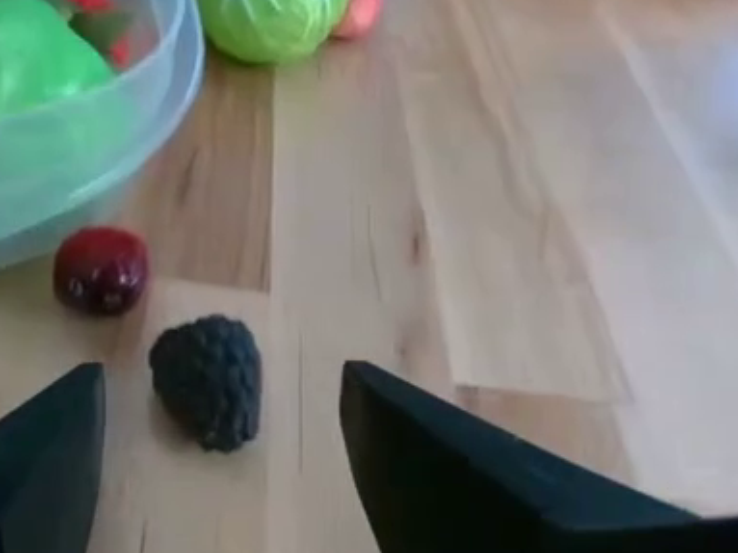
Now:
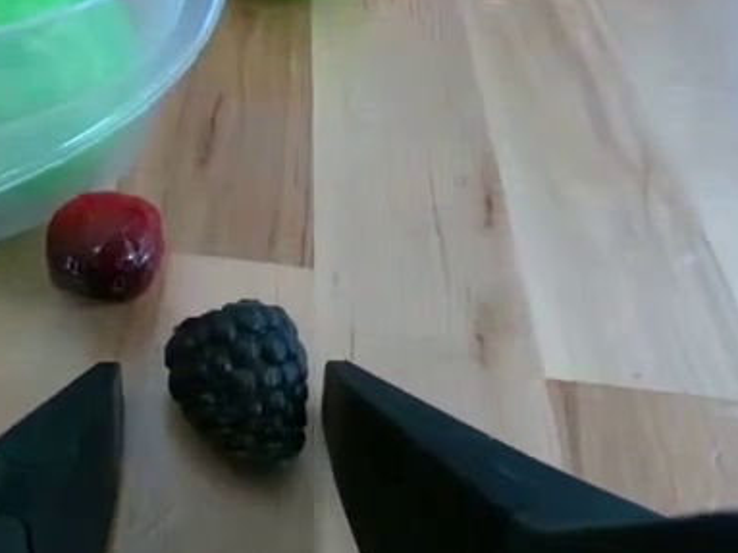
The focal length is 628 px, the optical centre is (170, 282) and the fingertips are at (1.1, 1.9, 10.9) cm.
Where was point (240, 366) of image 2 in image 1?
[209, 367]
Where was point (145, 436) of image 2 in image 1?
[129, 422]
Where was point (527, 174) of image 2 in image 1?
[447, 221]
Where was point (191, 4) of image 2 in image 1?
[175, 83]
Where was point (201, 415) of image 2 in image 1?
[177, 405]
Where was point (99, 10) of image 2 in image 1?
[107, 95]
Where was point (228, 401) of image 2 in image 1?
[199, 394]
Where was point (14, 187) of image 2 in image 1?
[36, 223]
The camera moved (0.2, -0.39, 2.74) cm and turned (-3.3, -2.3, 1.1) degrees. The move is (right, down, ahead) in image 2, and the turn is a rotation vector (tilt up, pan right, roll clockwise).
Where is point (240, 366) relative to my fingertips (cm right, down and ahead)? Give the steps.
Match in image 1: (209, 367)
Lens distortion: small
Corrected for the turn = (209, 367) rotated by (3.3, 2.3, -1.1) degrees = (235, 330)
Shift in y = 330 − 366 = -36 px
Pixels from centre = 330 − 282 = 48 px
Depth = (focal length × move down − pixels from centre × move ahead) / shift = (628 × (-0.39) − 48 × 2.74) / (-36) = (-244.92 − 131.52) / (-36) = -376.44 / (-36) = 10.5 cm
Right of the camera = (x − centre x) × depth / focal length = (240 − 170) × 10.5 / 628 = 1.2 cm
Down from the camera = (y − centre y) × depth / focal length = (366 − 282) × 10.5 / 628 = 1.4 cm
Offset = (right, down, depth) − fingertips = (1.2, 1.4, 10.5) − (1.1, 1.9, 10.9) = (0.1, -0.5, -0.4) cm
Between the fingers? yes
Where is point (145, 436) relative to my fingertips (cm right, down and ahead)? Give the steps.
Match in image 1: (129, 422)
Lens distortion: small
Corrected for the turn = (129, 422) rotated by (3.3, 2.3, -1.1) degrees = (157, 385)
Shift in y = 385 − 436 = -51 px
Pixels from centre = 385 − 282 = 103 px
Depth = (focal length × move down − pixels from centre × move ahead) / shift = (628 × (-0.39) − 103 × 2.74) / (-51) = (-244.92 − 282.22) / (-51) = -527.14 / (-51) = 10.3 cm
Right of the camera = (x − centre x) × depth / focal length = (145 − 170) × 10.3 / 628 = -0.4 cm
Down from the camera = (y − centre y) × depth / focal length = (436 − 282) × 10.3 / 628 = 2.5 cm
Offset = (right, down, depth) − fingertips = (-0.4, 2.5, 10.3) − (1.1, 1.9, 10.9) = (-1.5, 0.6, -0.6) cm
Between the fingers? yes
